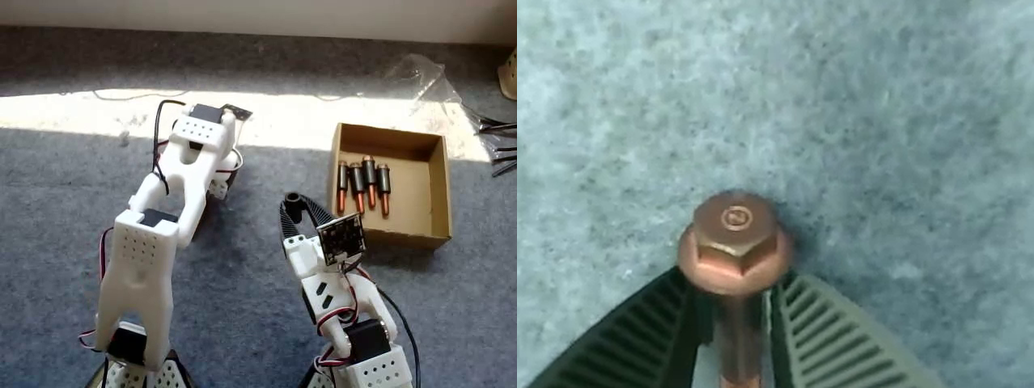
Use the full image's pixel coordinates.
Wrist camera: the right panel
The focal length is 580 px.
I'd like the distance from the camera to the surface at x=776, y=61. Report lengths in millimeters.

92

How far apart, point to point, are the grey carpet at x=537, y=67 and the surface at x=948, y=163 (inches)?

2.8

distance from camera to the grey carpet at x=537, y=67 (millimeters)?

93

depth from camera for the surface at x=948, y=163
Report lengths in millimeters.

104

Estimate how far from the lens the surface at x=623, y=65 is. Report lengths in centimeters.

9.3

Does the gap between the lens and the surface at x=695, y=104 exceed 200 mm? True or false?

false

